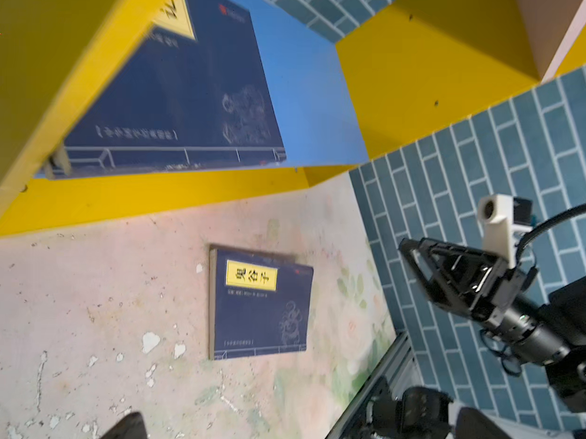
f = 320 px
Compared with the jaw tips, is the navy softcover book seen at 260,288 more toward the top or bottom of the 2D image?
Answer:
The navy softcover book seen at 260,288 is closer to the top edge than the jaw tips.
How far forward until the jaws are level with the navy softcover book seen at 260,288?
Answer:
Still 31.6 centimeters.
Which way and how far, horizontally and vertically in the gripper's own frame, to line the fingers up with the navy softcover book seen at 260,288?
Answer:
The gripper should go 5.1 centimeters to the left and 17.3 centimeters down.
